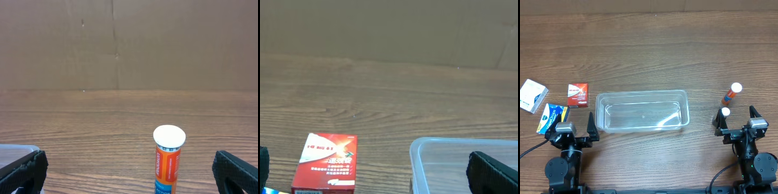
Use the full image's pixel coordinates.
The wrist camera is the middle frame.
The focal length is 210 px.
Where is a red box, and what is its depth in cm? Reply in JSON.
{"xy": [325, 168], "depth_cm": 25.5}
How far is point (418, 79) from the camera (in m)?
0.536
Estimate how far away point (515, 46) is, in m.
0.594
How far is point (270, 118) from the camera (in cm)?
36.9
